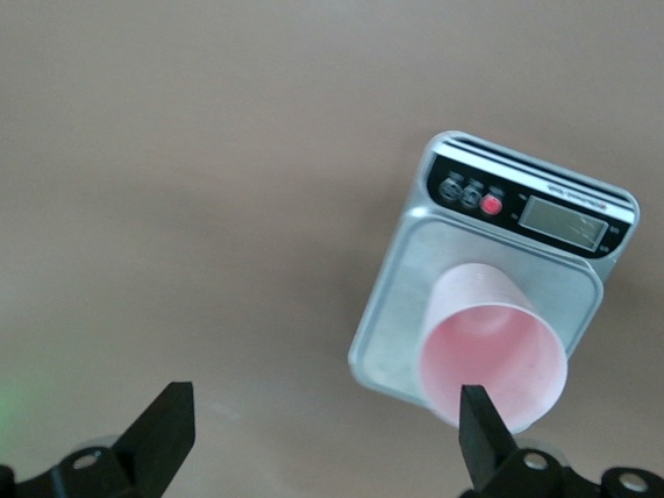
### Determine the lateral and vertical displacement of the end effector required to align it with the scale at column 488, row 204 in the gripper's frame.
Right: 3.9 in / up: 2.5 in.

### In gripper-forward terms, how far away is the scale at column 488, row 204 from the tips?
5.6 in.

